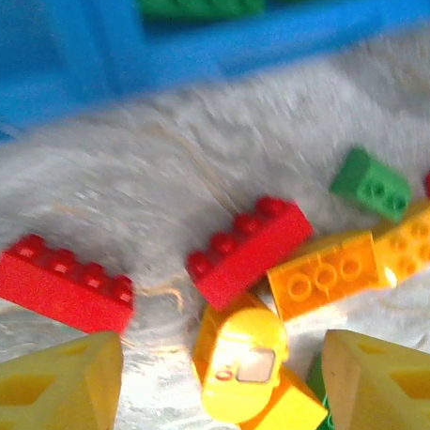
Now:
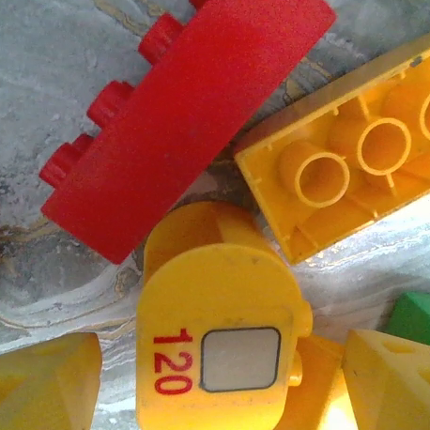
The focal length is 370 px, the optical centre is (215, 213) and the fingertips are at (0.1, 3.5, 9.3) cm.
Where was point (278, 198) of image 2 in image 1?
[281, 292]
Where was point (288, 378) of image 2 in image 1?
[274, 381]
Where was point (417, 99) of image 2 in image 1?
[340, 260]
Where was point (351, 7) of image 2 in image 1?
[316, 213]
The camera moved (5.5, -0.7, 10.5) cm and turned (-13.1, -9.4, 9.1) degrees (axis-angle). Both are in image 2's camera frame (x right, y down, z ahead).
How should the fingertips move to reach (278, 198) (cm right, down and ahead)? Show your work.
In image 1: (281, 292)
Lens distortion: small
Without the rotation = (281, 292) rotated by (13.1, 9.4, -9.1) degrees = (350, 191)
Disparity in x = 350 − 278 = 72 px
Pixels from centre = 350 − 215 = 135 px
Depth = (focal length × move right − pixels from centre × move ahead) / disparity = (370 × 5.5 − 135 × 10.5) / 72 = (2035 − 1417.5) / 72 = 617.5 / 72 = 8.6 cm
Right of the camera = (x − centre x) × depth / focal length = (278 − 215) × 8.6 / 370 = 1.5 cm
Down from the camera = (y − centre y) × depth / focal length = (198 − 213) × 8.6 / 370 = -0.3 cm
Offset = (right, down, depth) − fingertips = (1.5, -0.3, 8.6) − (0.1, 3.5, 9.3) = (1.4, -3.8, -0.7) cm
Between the fingers? no
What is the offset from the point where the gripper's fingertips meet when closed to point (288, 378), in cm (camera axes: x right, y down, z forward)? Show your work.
In image 1: (274, 381)
Lens distortion: small
Without the rotation = (274, 381) rotated by (13.1, 9.4, -9.1) degrees = (351, 277)
Disparity in y = 277 − 378 = -101 px
Pixels from centre = 277 − 213 = 64 px
Depth = (focal length × move down − pixels from centre × move ahead) / disparity = (370 × (-0.7) − 64 × 10.5) / (-101) = (-259 − 672) / (-101) = -931 / (-101) = 9.2 cm
Right of the camera = (x − centre x) × depth / focal length = (288 − 215) × 9.2 / 370 = 1.8 cm
Down from the camera = (y − centre y) × depth / focal length = (378 − 213) × 9.2 / 370 = 4.1 cm
Offset = (right, down, depth) − fingertips = (1.8, 4.1, 9.2) − (0.1, 3.5, 9.3) = (1.7, 0.6, -0.1) cm
Between the fingers? yes
